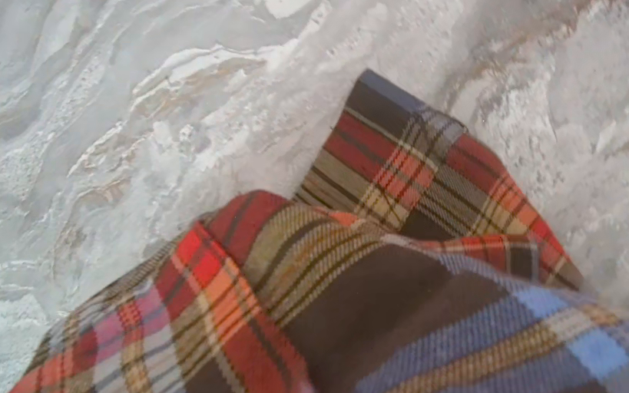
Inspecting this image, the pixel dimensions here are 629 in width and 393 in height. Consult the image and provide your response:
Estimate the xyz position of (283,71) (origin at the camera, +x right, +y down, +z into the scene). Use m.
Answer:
(-0.013, -0.061, 0.291)

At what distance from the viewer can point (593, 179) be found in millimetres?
205

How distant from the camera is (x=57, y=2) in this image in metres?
0.379

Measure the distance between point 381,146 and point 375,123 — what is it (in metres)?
0.011

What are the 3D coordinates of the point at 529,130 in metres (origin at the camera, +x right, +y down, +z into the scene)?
(0.098, -0.028, 0.223)

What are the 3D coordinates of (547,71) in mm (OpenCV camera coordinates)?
(108, -54, 226)

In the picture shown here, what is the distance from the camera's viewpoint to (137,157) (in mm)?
317

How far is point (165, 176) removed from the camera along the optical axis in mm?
305

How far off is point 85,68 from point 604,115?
0.297 metres

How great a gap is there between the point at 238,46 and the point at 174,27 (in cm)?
4.7

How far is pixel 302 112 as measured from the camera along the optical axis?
278 mm

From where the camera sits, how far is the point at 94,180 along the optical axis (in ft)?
1.069

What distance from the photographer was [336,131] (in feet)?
0.789

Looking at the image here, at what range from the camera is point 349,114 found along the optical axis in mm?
239

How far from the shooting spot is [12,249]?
338 mm

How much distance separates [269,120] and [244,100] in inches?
0.81

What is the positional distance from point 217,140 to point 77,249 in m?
0.097
